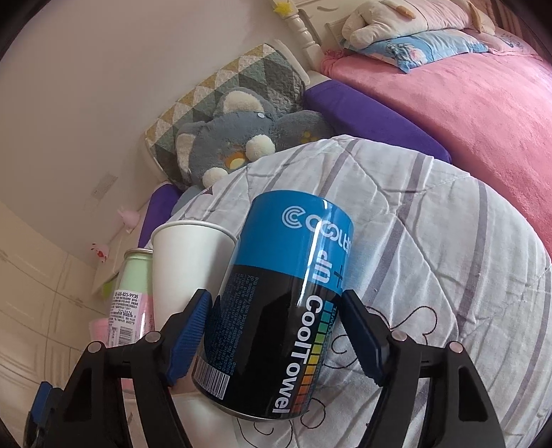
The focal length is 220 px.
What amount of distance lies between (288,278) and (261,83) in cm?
79.3

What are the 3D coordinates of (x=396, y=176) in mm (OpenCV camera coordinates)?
(93, -38, 149)

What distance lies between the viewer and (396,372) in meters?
0.050

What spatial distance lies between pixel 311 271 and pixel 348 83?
753mm

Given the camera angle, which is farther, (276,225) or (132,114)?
(132,114)

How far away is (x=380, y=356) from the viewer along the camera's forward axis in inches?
2.38

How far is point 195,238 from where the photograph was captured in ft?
0.465

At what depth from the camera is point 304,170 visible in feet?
0.672

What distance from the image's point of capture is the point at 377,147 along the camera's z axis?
178mm

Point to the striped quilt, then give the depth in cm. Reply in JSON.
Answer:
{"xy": [438, 264], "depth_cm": 10.3}

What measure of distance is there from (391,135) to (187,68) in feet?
2.828

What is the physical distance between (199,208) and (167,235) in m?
0.129

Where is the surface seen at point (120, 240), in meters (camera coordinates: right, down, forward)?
(-0.995, 0.088, 1.141)

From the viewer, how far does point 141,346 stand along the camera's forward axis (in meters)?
0.060

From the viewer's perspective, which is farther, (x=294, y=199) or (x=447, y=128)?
(x=447, y=128)

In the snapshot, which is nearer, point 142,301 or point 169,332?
point 169,332

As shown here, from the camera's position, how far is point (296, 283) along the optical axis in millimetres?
88

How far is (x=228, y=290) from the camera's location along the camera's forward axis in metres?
0.096
